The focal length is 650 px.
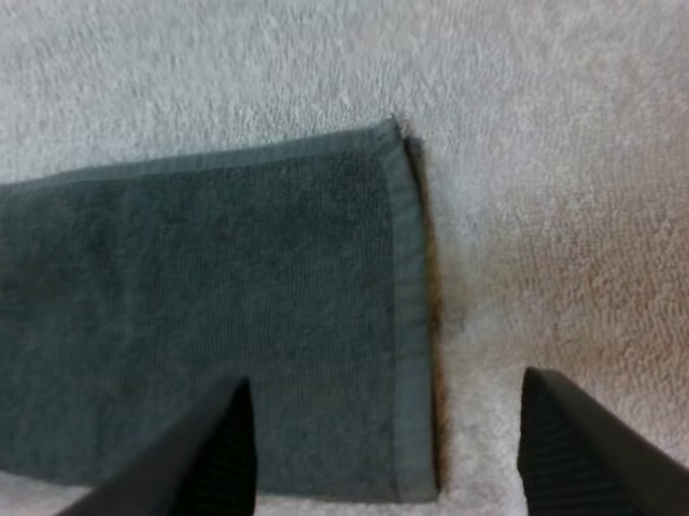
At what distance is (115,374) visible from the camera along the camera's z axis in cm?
31.3

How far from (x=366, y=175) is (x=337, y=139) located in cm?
2.1

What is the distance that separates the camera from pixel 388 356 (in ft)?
0.897

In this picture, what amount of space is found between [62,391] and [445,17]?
0.249 m

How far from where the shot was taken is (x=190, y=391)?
11.82 inches

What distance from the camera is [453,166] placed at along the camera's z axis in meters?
0.267

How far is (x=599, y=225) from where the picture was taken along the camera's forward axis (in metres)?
0.249

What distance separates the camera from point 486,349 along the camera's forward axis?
260 millimetres

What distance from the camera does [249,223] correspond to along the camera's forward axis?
295 millimetres

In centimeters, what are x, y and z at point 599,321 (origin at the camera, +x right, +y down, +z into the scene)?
(9.2, 2.0, 24.7)

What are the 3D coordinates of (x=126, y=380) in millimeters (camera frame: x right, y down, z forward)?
(-107, 53, 312)

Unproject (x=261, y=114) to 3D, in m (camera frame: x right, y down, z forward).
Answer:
(-0.041, -0.069, 0.296)

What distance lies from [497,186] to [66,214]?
20.8 cm

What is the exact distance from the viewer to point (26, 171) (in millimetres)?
336

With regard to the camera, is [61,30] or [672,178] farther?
[61,30]

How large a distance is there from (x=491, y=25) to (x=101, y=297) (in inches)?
8.49

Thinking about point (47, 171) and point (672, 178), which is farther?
point (47, 171)

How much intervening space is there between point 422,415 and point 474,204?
0.289 ft

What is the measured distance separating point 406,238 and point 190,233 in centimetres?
10.3

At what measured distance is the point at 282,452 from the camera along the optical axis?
28.4 centimetres
